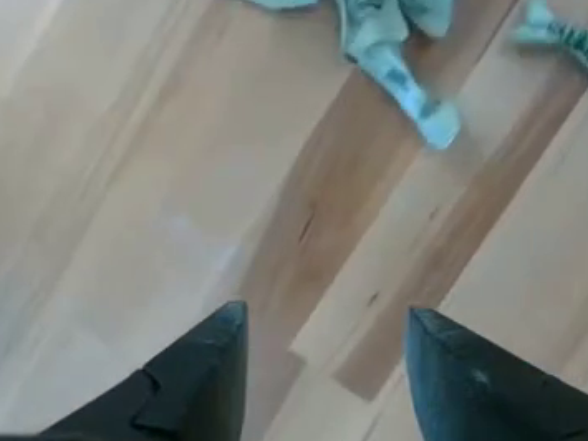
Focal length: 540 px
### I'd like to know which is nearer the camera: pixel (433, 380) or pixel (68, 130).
pixel (433, 380)

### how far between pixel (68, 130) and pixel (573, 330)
24.5 cm

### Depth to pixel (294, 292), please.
24.2 cm

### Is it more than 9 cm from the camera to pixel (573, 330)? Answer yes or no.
yes

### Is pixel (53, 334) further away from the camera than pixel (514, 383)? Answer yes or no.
yes

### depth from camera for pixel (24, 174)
25.6 cm

